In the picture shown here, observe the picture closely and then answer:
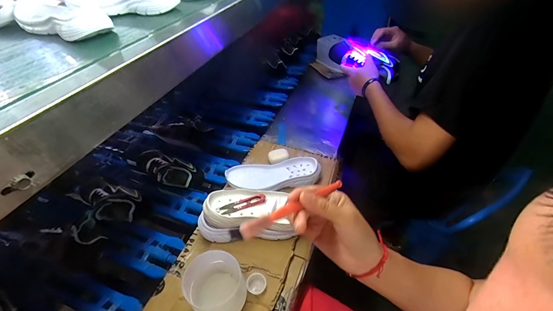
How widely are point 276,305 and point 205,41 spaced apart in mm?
921

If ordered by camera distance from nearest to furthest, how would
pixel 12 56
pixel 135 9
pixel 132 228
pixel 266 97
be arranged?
1. pixel 12 56
2. pixel 135 9
3. pixel 132 228
4. pixel 266 97

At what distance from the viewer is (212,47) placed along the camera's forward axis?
1.04m

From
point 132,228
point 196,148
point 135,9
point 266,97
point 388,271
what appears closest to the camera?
point 388,271

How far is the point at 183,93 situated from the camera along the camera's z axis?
50.40 inches

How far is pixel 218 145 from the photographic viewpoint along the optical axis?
877 mm

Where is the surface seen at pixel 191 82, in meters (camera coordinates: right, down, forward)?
(-0.403, -0.348, 1.263)

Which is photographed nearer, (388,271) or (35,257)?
(388,271)

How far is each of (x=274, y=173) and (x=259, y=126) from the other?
32.0 centimetres

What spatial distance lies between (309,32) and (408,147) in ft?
3.37

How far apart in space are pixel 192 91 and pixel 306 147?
29.04 inches

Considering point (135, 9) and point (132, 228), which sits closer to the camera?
point (135, 9)

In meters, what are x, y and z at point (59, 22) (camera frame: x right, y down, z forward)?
(-0.362, -0.222, 0.446)

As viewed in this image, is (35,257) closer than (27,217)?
Yes

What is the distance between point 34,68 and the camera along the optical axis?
0.38 metres

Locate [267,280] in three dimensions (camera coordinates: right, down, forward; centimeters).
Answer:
(-1.8, 23.8, 50.7)

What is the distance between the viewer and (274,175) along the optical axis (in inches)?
27.62

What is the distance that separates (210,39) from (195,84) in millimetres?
306

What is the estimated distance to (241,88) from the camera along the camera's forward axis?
127.7cm

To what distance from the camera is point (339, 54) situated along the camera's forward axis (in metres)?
0.88

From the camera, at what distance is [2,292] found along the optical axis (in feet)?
1.72

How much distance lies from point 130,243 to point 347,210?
550mm

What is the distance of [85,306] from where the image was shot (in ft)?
1.76
